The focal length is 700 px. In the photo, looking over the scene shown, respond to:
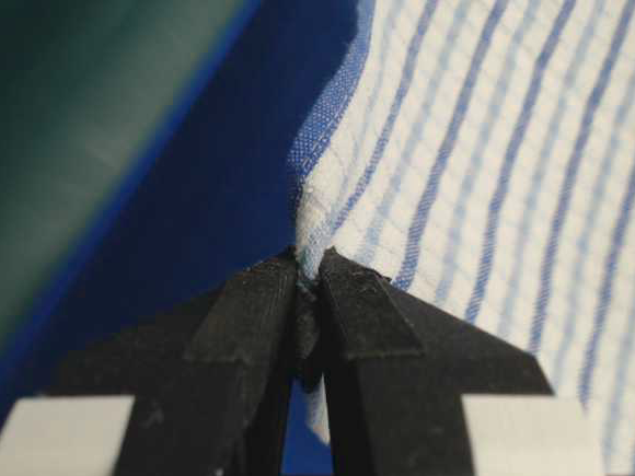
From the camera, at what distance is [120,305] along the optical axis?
0.812 ft

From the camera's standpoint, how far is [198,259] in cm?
25.5

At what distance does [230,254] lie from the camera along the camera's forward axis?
25.4 centimetres

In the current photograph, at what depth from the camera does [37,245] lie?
249mm
